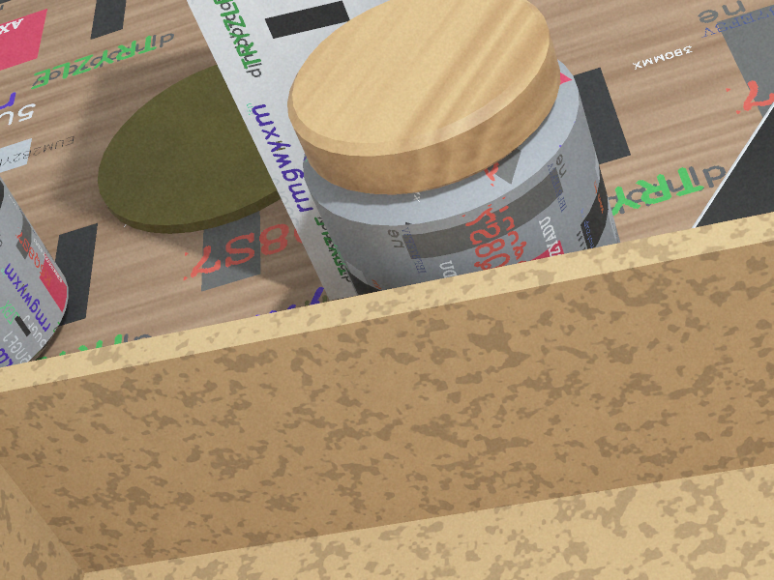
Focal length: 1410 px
Q: What's the depth to the surface at [49, 319], in inches?
A: about 18.2 inches
Q: Compared to the surface at [220, 19], how much farther from the lens is the surface at [243, 128], in inches?
A: about 5.9 inches
Q: Of the two, the surface at [35, 356] and the surface at [387, 264], which is closest to the camera?
A: the surface at [387, 264]
Q: Depth reading at the surface at [129, 378], in inches?
A: about 13.0 inches
Q: does the surface at [591, 518] exceed 20 inches in distance from the camera
(yes/no)
A: no
